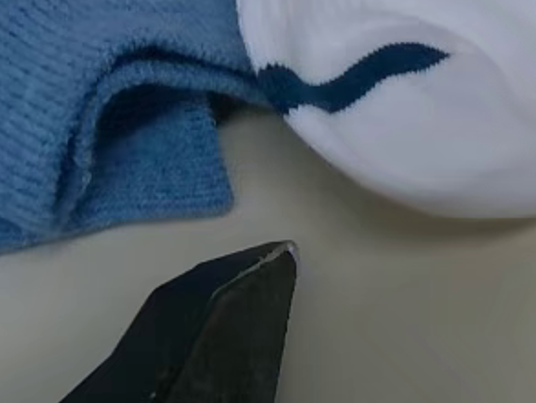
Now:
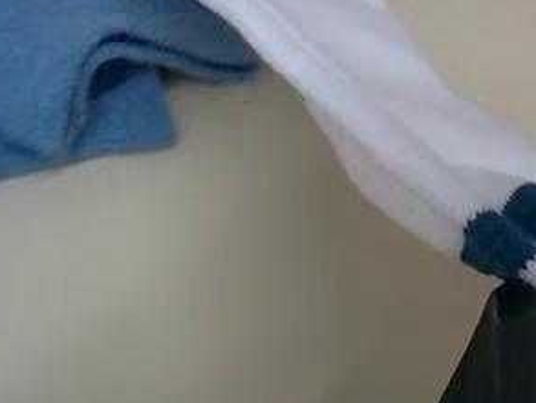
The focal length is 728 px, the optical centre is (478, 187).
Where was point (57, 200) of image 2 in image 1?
[50, 294]
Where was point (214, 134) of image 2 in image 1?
[291, 192]
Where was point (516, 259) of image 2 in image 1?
on the gripper
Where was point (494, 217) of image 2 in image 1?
on the gripper
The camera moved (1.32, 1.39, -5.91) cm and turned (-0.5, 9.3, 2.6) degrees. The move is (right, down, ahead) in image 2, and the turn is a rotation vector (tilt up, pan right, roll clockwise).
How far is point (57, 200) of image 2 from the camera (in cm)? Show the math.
Match in image 1: (50, 294)
Lens distortion: too large to triangulate
Depth ≈ 14.6 cm
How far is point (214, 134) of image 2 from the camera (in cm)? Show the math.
Match in image 1: (291, 192)
Lens distortion: small
Without the rotation = (291, 192) rotated by (0.5, -9.3, -2.6) degrees = (159, 197)
Parallax in y = 197 - 134 = 63 px
Pixels from centre = 197 - 187 = 10 px
Depth = (focal length · move down - pixels from centre · move ahead) / parallax = (728 · 1.39 - 10 · (-5.91)) / 63 = (1011.92 - (-59.1)) / 63 = 1071.02 / 63 = 17.0 cm
